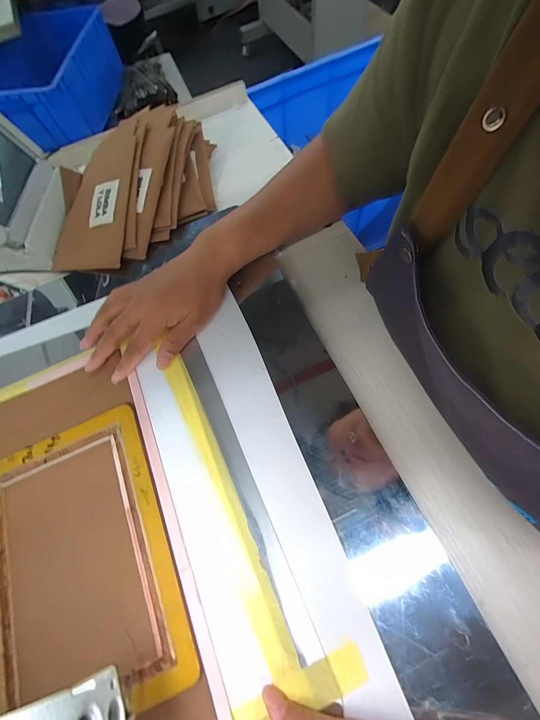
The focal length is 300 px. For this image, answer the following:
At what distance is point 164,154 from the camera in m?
0.394

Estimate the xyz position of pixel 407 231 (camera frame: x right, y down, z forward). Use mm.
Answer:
(96, -89, 210)

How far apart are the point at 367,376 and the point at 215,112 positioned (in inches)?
21.34

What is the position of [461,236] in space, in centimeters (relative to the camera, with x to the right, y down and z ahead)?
(12.3, -7.9, 19.3)

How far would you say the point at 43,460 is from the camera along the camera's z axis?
0.972 feet

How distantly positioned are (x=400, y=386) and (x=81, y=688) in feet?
1.002

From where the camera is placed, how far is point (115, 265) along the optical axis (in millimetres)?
374

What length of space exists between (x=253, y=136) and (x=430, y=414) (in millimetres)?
493

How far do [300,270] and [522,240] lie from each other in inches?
9.37

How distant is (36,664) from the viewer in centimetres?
22.9

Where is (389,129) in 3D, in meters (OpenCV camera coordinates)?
(0.104, -0.200, 0.262)

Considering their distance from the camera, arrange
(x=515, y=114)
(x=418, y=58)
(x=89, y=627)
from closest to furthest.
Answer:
(x=515, y=114) → (x=418, y=58) → (x=89, y=627)

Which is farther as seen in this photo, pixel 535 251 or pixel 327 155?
pixel 327 155

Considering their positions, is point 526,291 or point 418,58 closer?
point 526,291

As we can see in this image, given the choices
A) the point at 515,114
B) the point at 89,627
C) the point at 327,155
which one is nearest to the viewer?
the point at 515,114

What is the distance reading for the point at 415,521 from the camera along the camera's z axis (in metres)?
0.254

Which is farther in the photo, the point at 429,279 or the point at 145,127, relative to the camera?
the point at 145,127

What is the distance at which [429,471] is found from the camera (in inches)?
10.68

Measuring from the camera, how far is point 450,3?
17.6 cm

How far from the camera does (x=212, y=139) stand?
487 mm

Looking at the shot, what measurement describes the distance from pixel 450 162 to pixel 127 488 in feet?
1.150

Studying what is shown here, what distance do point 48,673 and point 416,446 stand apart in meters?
0.344

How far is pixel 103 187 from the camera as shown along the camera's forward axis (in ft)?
1.308
